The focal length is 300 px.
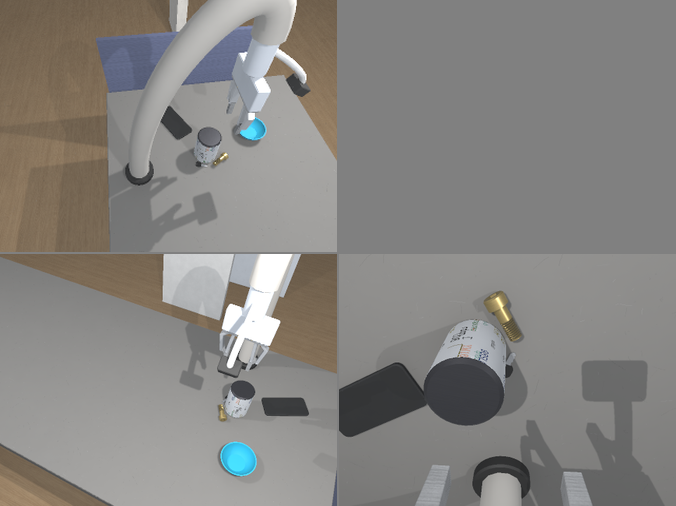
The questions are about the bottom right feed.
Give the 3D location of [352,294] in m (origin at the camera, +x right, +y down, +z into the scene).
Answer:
(-0.175, -0.097, 0.331)

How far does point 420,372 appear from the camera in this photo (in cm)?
38.0

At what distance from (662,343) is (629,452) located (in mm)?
175

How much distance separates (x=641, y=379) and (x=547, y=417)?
13.2 cm

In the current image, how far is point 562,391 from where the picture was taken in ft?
1.287

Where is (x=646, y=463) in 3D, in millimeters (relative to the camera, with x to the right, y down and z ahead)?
(212, 128, 455)

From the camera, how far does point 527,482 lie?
45.1 cm

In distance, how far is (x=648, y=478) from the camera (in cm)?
47.0

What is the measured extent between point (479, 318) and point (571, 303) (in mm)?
107

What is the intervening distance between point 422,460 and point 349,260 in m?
0.296

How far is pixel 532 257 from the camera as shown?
310 millimetres

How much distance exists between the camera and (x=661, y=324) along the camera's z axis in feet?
1.131

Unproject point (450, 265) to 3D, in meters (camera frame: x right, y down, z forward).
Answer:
(-0.061, -0.123, 0.315)

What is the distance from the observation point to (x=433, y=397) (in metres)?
0.268

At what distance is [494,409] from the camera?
10.76 inches

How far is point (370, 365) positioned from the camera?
1.235 ft

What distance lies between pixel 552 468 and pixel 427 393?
0.899 ft
